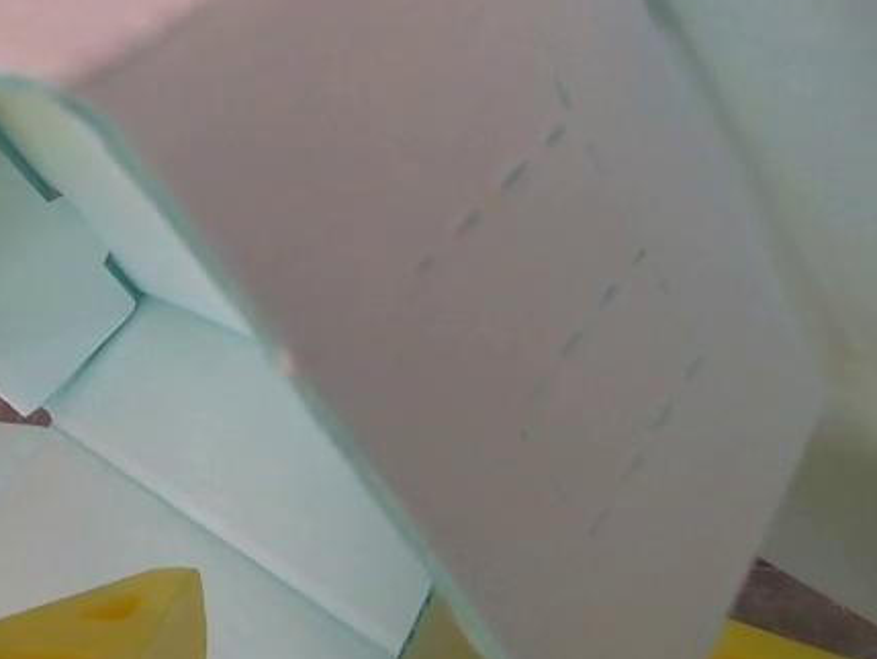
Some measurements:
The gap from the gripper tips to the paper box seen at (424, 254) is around 0.060 m.
